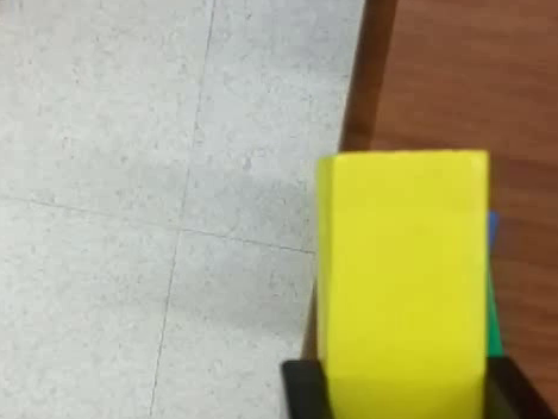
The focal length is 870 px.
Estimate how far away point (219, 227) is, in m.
0.999
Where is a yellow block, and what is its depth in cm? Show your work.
Position in the image: (401, 200)
Edge pixels: (318, 317), (484, 317)
Apparent size = 484 − 318 = 166 px
True size ≈ 3.0 cm
Depth = focal length × true size / apparent size = 870 × 3.0 / 166 = 15.7 cm
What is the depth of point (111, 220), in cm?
101.4
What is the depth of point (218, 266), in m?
1.008
